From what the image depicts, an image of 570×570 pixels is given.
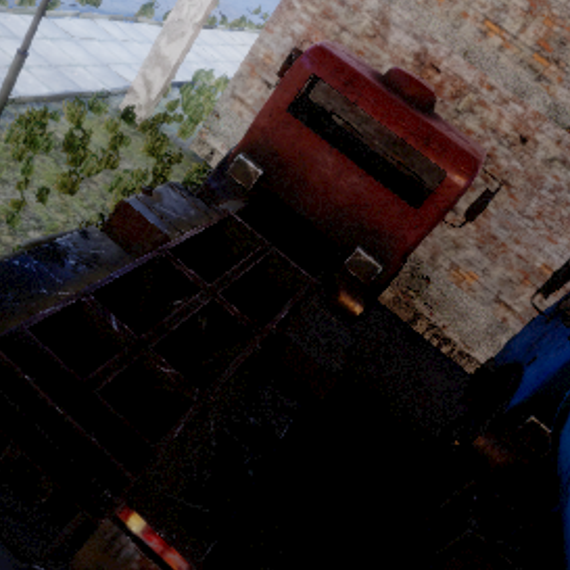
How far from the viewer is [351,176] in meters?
9.31

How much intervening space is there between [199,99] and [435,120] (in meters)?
8.70

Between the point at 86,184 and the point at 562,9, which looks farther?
the point at 562,9

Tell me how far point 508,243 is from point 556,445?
220 inches

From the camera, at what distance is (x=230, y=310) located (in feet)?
21.9

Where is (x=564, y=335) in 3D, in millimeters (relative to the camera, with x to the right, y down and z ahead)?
(3376, 602, 9030)

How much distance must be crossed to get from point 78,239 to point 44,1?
456 cm

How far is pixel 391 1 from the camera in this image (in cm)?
1214

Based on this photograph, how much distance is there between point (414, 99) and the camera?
9.24 m

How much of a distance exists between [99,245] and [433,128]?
478 centimetres

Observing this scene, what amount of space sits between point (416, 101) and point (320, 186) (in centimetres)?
166

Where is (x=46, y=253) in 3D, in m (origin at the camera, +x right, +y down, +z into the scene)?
(-2.21, -0.30, 5.87)

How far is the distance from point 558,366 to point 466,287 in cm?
489

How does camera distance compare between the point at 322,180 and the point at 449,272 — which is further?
the point at 449,272

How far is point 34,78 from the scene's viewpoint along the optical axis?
12050 mm

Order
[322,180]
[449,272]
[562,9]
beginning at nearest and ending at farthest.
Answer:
[322,180]
[562,9]
[449,272]

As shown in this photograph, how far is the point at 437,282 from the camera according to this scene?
44.1 feet

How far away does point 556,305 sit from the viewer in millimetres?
10187

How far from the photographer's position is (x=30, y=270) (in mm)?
5547

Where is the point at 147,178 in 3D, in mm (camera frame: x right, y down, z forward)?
(-2455, -1877, 11376)

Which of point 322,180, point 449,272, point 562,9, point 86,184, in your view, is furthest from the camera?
point 449,272

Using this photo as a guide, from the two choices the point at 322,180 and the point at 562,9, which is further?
the point at 562,9

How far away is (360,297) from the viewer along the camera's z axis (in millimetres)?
9692
